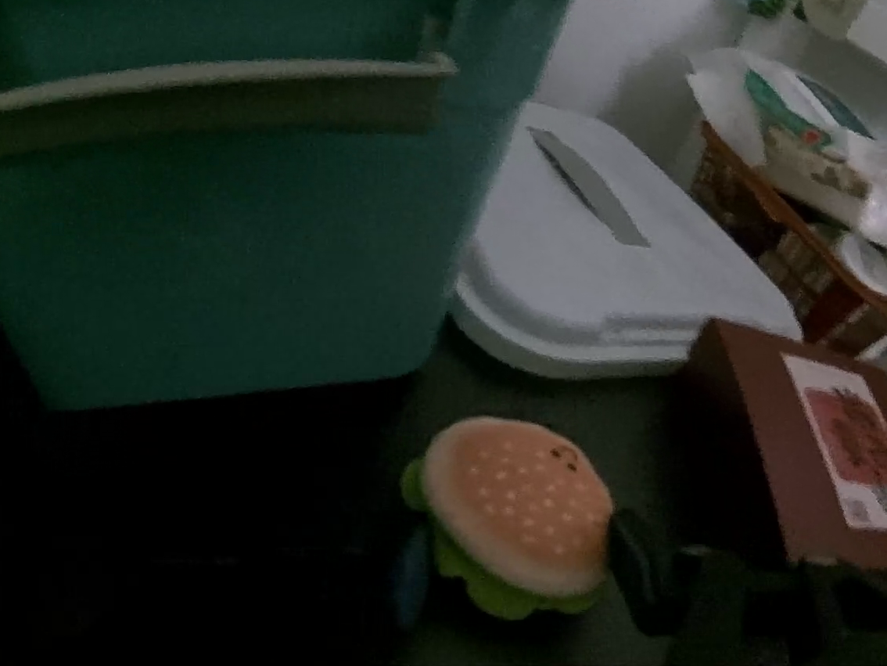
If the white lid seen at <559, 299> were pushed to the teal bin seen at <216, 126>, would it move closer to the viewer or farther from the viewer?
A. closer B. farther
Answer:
A
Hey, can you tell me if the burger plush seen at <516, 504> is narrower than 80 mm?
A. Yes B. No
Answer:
A
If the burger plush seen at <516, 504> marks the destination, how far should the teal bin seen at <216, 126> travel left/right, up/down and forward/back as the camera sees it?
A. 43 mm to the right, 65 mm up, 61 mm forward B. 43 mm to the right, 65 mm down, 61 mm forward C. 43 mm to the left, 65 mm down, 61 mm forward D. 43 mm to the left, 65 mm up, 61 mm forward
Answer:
B
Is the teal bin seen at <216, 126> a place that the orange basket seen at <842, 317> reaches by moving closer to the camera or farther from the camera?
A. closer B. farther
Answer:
A
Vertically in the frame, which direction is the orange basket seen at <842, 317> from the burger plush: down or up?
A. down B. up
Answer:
B
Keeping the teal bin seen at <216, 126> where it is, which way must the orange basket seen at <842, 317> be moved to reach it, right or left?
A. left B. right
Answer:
A
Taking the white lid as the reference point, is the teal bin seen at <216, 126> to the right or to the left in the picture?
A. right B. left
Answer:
B
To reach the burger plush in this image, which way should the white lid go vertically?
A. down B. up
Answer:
A
